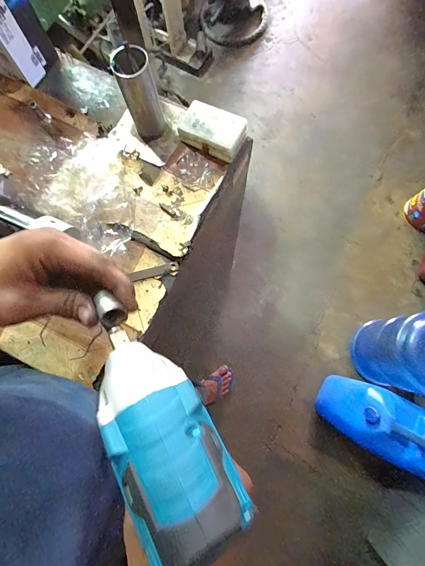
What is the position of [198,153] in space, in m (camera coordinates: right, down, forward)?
(-0.023, -0.217, 0.497)

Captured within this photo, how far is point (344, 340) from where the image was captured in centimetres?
132.2

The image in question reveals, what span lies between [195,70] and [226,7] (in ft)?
1.11

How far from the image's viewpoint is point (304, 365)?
129.3 centimetres

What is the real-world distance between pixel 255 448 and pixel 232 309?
0.60 meters

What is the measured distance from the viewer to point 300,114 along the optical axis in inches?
61.23

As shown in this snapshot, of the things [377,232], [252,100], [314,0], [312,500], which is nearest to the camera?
[312,500]

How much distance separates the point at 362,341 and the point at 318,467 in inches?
24.16

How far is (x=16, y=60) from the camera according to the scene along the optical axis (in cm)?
49.6

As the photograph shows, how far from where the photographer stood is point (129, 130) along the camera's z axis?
0.52 meters

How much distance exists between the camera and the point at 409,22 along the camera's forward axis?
5.080ft

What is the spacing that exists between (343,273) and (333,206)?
1.086 feet

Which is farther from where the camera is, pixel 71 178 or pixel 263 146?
pixel 263 146

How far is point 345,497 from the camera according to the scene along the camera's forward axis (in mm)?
1169

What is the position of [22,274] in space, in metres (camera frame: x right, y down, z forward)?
(-0.139, -0.006, 0.218)

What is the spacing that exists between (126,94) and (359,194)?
133.8 centimetres

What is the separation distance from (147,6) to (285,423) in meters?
2.00

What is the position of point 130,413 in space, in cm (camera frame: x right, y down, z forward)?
(-4.5, 7.2, 16.3)

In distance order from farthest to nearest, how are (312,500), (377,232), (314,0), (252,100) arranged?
(314,0)
(252,100)
(377,232)
(312,500)

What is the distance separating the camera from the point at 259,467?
1.28 m

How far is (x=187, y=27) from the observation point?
5.335ft

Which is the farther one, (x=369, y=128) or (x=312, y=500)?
(x=369, y=128)

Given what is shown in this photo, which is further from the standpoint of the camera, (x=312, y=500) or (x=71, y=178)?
(x=312, y=500)
